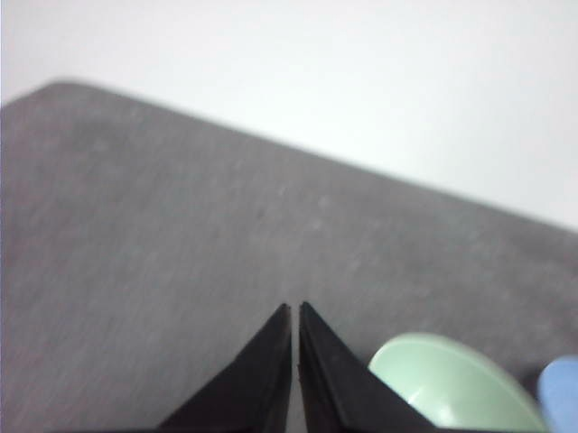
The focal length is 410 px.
gripper cam: up or down to line up with the blue plate at (562,391)? Down.
Measured only along the gripper's pointing direction, how far away from the fingertips is the green bowl at (450,389)? Roughly is fine. Approx. 15cm.
sideways and vertical correction to aim the gripper at the green bowl at (450,389)? Roughly is fine. Right by 12cm; down by 17cm.
Does the blue plate at (562,391) sit on the left-hand side of the gripper in this picture? Yes or no? No.
